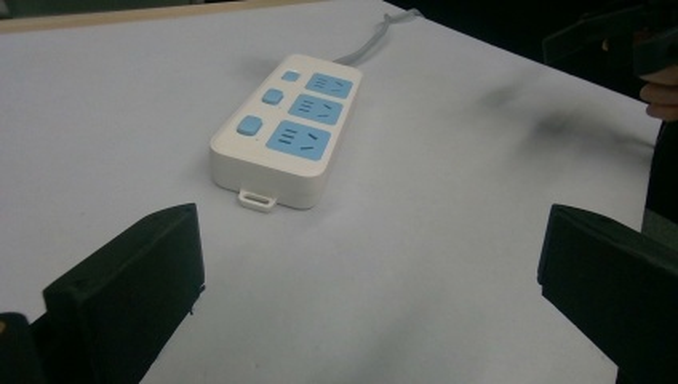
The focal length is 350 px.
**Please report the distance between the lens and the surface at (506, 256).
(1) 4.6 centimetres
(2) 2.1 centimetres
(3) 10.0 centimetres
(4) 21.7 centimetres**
4

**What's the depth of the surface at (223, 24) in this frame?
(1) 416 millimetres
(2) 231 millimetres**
1

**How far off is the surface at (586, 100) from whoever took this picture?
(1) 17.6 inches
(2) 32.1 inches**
1

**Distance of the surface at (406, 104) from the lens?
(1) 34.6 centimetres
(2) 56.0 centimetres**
1

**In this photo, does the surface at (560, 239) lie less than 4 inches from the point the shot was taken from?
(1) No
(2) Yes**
2

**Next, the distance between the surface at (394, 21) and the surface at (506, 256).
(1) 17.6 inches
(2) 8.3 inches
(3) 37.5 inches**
1

